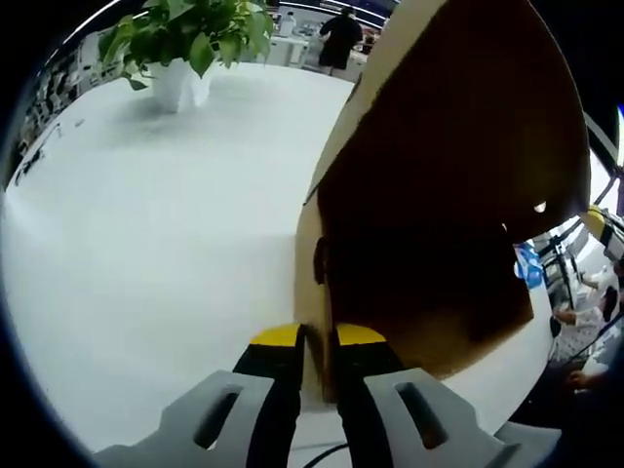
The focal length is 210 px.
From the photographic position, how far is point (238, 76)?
0.488 meters

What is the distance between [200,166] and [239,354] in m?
0.238

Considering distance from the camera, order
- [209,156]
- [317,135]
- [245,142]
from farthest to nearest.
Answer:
1. [317,135]
2. [245,142]
3. [209,156]

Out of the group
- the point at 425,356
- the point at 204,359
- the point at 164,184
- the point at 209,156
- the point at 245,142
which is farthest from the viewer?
the point at 245,142

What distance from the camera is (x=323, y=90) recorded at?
0.547 m

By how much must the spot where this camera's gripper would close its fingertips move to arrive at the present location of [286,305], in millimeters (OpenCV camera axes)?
(-28, 15, 52)

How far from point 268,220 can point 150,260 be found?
0.456 feet

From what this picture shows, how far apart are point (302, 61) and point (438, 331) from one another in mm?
3129

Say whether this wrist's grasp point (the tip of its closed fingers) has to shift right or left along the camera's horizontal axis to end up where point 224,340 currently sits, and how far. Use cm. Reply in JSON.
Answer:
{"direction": "left", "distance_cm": 7.7}

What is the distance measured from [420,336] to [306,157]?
0.942 feet

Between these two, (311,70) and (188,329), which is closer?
(188,329)

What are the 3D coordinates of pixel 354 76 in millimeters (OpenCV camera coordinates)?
(477, -2134, 2190)

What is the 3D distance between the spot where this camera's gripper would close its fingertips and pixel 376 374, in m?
0.068

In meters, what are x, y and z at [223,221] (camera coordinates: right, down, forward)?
(-0.103, -0.012, 0.205)

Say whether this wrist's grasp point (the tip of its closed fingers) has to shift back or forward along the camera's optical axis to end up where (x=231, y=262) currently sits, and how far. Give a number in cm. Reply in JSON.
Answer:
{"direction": "forward", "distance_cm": 5.9}

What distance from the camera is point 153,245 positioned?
164 millimetres

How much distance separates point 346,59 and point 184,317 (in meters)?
2.835

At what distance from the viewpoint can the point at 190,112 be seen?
312 mm

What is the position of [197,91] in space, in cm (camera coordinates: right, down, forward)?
(-25.5, -29.6, 29.6)

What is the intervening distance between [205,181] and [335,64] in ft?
8.628

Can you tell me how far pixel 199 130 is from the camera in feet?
0.932

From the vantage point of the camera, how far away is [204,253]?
0.179 meters

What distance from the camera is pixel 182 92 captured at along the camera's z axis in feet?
0.883

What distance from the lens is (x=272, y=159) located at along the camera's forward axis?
0.282 metres

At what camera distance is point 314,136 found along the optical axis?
35.0 cm

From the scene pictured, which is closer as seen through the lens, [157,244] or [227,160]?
[157,244]

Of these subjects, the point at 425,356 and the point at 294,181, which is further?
the point at 294,181
